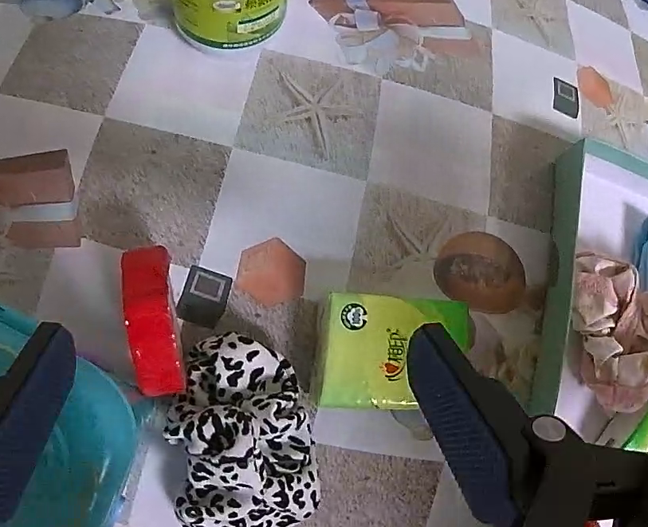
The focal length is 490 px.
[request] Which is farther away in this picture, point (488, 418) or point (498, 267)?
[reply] point (498, 267)
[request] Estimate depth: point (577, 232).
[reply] about 216 mm
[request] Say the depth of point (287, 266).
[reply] about 220 mm
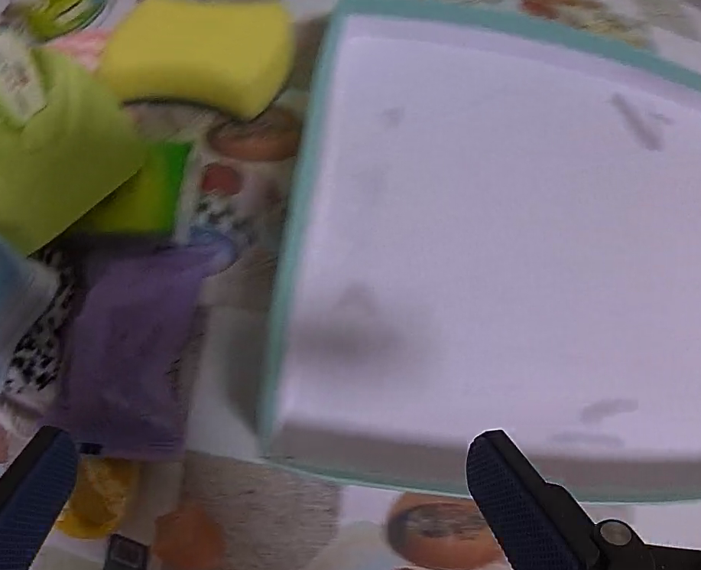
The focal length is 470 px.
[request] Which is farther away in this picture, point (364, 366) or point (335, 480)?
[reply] point (364, 366)
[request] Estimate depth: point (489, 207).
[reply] about 209 mm
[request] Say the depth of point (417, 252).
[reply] about 202 mm
